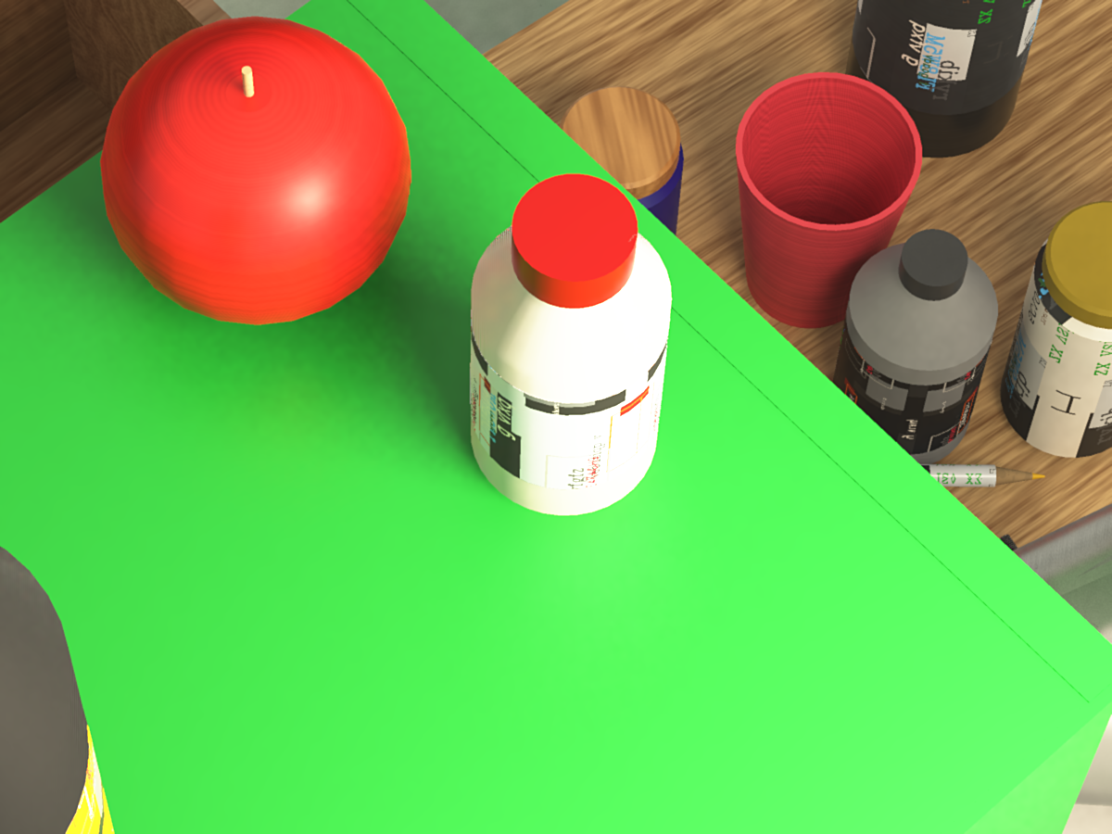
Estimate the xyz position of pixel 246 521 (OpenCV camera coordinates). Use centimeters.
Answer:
(-8.0, 2.7, 90.6)

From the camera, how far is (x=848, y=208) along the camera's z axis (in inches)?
67.45

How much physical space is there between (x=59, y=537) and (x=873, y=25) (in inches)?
34.24

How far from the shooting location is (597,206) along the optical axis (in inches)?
32.75

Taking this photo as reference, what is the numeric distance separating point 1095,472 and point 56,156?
2.255 ft

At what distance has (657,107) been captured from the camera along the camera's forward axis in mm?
1651

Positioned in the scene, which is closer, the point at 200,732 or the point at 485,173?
the point at 200,732

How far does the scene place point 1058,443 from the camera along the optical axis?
5.453ft

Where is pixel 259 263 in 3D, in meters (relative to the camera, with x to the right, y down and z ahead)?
(-0.075, -0.039, 0.882)

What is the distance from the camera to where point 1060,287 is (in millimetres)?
1564

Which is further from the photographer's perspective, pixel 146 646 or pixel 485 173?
pixel 485 173

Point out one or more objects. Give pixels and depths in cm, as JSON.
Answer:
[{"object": "cup", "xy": [820, 178], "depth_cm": 170.3}]

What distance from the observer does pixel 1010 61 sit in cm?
170.0

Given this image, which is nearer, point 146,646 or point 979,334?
point 146,646

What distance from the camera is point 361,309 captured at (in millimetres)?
937

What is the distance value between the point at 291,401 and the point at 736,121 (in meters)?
0.87

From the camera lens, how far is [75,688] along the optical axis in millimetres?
692

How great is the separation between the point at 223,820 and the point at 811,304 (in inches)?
33.63
